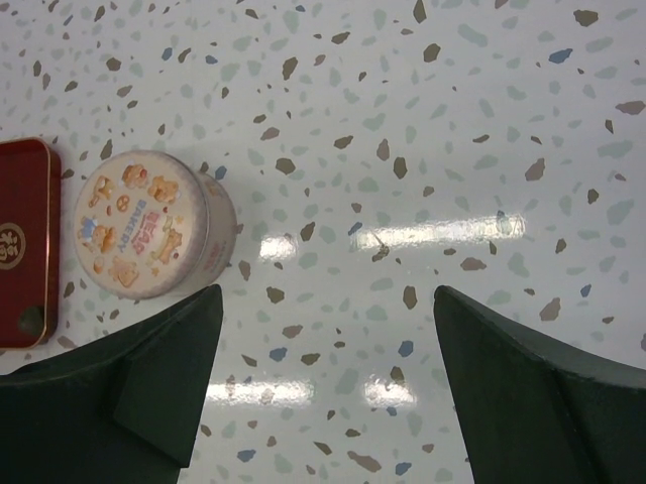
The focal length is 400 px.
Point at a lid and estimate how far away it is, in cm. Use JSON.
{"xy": [142, 216], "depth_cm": 34.4}
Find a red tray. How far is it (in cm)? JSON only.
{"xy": [30, 166], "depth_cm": 46.9}
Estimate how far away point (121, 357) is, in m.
0.081
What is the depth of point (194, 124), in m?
0.422
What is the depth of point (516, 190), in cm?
34.2
